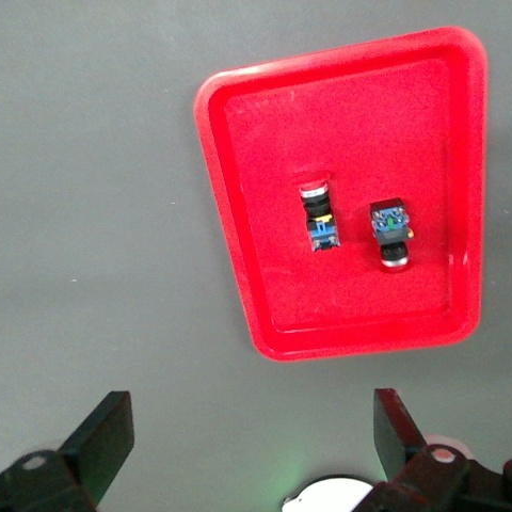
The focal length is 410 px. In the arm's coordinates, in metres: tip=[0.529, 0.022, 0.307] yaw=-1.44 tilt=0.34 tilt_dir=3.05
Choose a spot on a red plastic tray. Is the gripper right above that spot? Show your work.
Red plastic tray: at (378, 117)
Spot straight below the gripper: (292, 201)
Offset right in the image: about 0.085 m
Offset up in the image: about 0.086 m
Image right, in the arm's axes = (cos(yaw), sin(yaw)) = (cos(-1.44), sin(-1.44)) = (0.130, -0.991)
Image up, in the arm's axes = (-sin(yaw), cos(yaw)) = (0.991, 0.130)
Move = offset right * image right + offset up * image up = 0.085 * (0.130, -0.991) + 0.086 * (0.991, 0.130) = (0.096, -0.073) m
Target = tip + move = (0.529, 0.022) + (0.096, -0.073) = (0.625, -0.051) m
Distance to move = sqrt(0.096^2 + (-0.073)^2) = 0.121 m
Lined up (within 0.02 m)? 0.121 >= 0.02, so no
